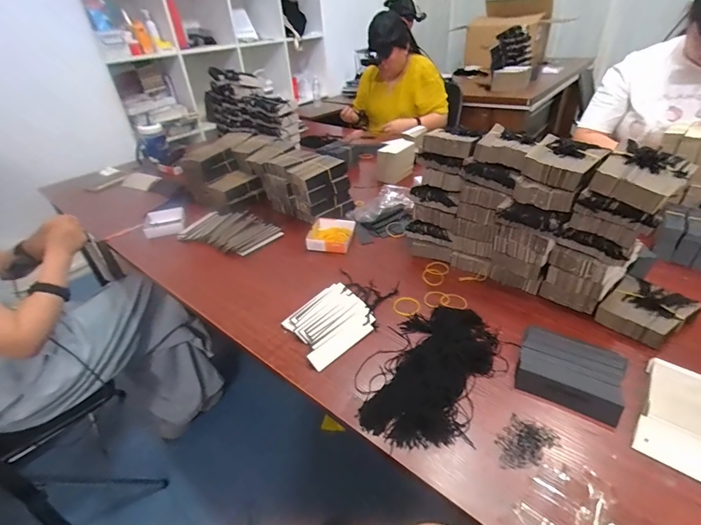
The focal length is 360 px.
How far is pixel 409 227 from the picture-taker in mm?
821

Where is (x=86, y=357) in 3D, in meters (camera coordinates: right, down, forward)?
(-0.643, 0.233, 0.873)

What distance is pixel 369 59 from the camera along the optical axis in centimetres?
163.2

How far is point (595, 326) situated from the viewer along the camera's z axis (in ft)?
2.05

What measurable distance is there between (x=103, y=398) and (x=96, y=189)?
2.335ft

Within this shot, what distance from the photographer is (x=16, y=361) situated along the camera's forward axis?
2.416 ft

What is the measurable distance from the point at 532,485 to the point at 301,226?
0.74m

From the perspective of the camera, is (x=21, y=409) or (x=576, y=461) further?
(x=21, y=409)

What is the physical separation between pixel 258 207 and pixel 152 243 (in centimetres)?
29.8

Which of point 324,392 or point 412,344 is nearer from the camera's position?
point 324,392

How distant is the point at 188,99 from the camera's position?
2331mm

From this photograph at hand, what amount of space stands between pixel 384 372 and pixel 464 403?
12.5 cm

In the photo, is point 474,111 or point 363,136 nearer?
point 363,136

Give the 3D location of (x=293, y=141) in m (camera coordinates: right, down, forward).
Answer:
(-0.212, -0.452, 1.341)

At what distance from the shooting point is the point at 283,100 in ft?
4.43

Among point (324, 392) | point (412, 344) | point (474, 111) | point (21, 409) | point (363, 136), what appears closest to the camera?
point (324, 392)

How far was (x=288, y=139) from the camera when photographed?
51.60 inches

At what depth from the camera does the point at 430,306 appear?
2.247ft

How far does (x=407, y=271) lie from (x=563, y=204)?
320mm

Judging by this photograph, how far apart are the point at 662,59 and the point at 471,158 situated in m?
0.90

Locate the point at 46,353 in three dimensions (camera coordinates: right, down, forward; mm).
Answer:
(-664, 199, 783)

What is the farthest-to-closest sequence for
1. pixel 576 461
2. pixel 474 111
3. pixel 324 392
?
pixel 474 111
pixel 324 392
pixel 576 461

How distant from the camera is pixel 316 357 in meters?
0.58
